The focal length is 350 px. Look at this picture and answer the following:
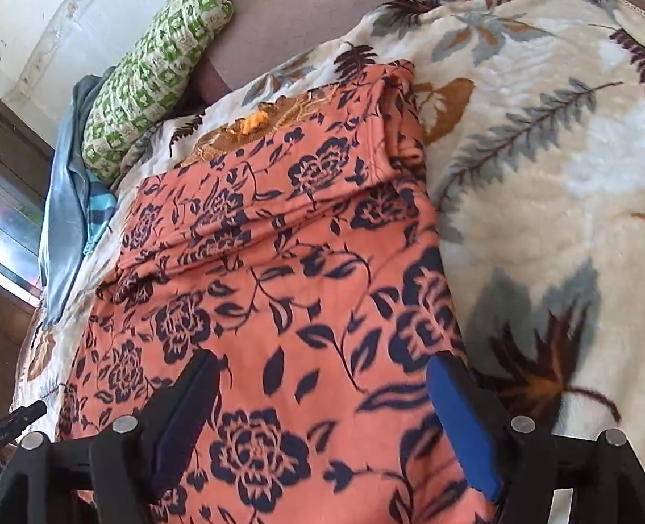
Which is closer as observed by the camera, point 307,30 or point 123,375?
point 123,375

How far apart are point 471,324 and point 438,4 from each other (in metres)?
0.509

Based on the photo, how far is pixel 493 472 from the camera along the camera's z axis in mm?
59

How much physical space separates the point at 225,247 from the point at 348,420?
0.214m

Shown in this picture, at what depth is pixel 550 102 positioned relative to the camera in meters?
0.236

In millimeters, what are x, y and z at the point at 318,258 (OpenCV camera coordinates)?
(-3, -2, 244)

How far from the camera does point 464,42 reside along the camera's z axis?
0.343 meters

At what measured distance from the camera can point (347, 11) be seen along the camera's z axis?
0.508m

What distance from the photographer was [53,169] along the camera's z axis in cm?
66.2

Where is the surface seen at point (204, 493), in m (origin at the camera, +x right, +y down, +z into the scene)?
(-0.084, 0.167, 0.202)

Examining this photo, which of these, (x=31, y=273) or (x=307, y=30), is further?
(x=31, y=273)

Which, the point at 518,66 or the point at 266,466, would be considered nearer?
the point at 266,466

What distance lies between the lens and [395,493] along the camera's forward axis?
0.468 ft

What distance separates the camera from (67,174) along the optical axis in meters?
0.638

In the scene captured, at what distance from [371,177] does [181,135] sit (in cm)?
51.7

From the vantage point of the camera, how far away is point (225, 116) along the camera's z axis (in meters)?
0.596

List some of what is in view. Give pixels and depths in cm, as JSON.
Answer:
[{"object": "green checked pillow", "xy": [159, 69], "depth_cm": 56.8}, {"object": "leaf-patterned blanket", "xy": [597, 142], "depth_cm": 19.2}, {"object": "blue garment", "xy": [63, 199], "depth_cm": 65.8}]

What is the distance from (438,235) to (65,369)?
53.0 cm
